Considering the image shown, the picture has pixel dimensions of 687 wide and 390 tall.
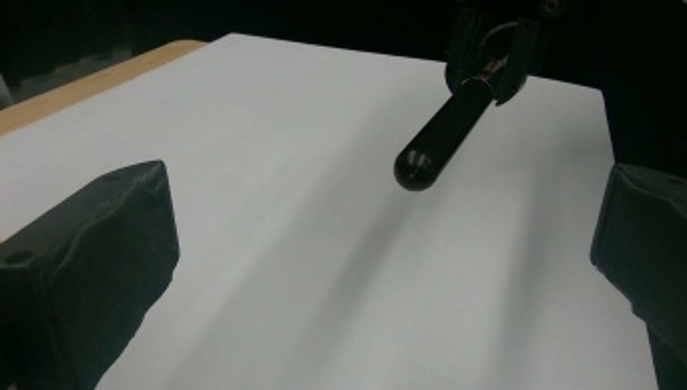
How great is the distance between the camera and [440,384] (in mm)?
196

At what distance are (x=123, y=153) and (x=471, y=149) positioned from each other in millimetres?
294

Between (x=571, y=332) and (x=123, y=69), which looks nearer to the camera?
(x=571, y=332)

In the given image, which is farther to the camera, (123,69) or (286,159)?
(123,69)

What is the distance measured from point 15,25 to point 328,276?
2.117 m

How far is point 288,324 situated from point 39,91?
91.90 inches

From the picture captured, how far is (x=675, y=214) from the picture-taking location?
6.9 centimetres

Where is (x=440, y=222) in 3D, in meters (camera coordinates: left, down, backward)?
(-0.066, 0.018, -0.293)

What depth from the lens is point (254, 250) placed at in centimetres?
26.8

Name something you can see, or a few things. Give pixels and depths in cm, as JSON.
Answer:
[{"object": "rod", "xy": [440, 135], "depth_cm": 16.5}]

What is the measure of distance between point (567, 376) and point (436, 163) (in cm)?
12.6

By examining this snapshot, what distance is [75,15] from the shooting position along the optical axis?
1.995m

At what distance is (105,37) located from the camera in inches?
87.01

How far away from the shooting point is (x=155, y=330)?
0.717 feet

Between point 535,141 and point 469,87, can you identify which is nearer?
point 469,87

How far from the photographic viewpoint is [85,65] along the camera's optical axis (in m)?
2.211

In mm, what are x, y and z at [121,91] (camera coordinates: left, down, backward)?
(241, -113, -475)

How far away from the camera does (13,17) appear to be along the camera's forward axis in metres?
1.731
